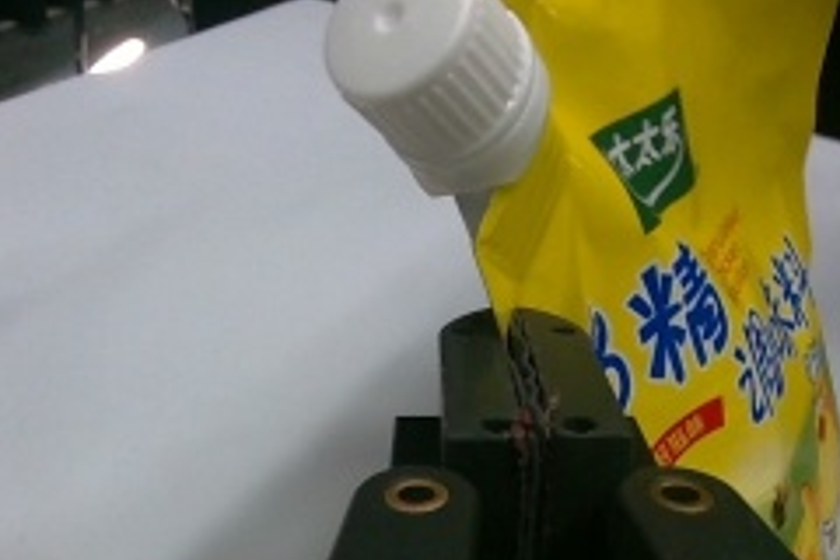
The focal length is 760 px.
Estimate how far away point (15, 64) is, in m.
1.998
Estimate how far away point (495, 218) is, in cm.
10.8
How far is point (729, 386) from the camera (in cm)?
14.6
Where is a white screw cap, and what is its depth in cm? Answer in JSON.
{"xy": [435, 64], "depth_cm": 9.0}
